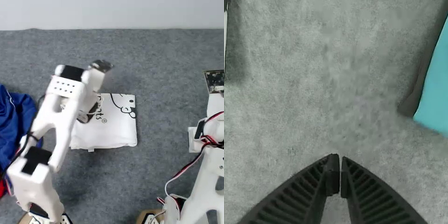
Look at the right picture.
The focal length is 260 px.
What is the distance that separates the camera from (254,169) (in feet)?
0.86

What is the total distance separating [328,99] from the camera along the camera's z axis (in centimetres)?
25.8

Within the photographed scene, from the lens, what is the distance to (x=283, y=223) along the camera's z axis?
86mm

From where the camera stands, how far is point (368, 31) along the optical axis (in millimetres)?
254

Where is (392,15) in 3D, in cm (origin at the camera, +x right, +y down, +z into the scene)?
(5.5, -9.5, 25.3)

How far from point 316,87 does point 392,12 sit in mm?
104

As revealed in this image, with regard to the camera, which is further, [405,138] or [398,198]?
[405,138]

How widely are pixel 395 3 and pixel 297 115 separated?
0.475 ft

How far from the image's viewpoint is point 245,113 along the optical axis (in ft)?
0.84

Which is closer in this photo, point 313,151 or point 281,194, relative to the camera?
point 281,194

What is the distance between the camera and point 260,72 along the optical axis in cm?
25.5

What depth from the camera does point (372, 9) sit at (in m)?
0.25

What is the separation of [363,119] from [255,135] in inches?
4.20

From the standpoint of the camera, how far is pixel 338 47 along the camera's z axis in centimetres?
25.4

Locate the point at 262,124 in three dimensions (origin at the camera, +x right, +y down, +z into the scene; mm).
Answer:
(-71, 13, 258)

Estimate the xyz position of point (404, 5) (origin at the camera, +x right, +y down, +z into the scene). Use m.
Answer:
(0.067, -0.104, 0.253)

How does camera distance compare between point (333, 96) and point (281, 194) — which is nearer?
point (281, 194)

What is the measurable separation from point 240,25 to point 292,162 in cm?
13.8

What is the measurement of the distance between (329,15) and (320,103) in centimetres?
8.5

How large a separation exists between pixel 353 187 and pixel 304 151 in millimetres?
159

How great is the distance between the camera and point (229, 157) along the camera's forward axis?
0.26 meters
